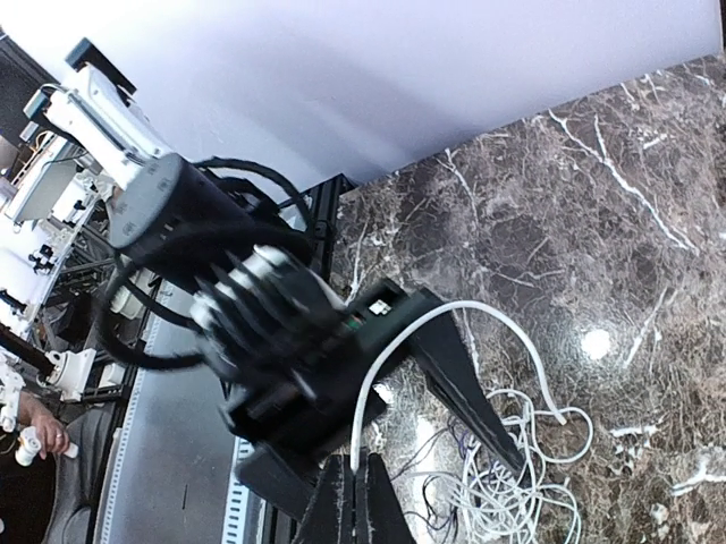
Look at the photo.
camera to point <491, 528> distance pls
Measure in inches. Around 10 inches.
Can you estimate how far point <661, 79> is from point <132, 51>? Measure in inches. 30 inches or so.
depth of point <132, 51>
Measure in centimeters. 46 centimeters from the camera.
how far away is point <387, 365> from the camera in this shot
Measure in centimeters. About 16 centimeters from the camera.
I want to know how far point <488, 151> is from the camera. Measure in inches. About 19 inches.
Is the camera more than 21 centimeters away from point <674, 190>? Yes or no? Yes.
